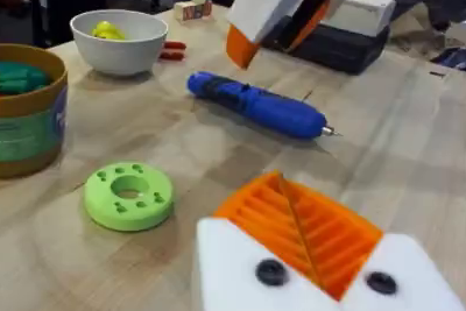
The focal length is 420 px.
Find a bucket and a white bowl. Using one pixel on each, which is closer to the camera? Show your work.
Bucket: pixel (0, 131), depth: about 40.3 cm
White bowl: pixel (127, 57), depth: about 62.1 cm
Comparison: 40.3 < 62.1
Answer: bucket
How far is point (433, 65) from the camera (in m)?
0.84
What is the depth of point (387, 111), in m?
0.66
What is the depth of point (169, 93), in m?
0.64
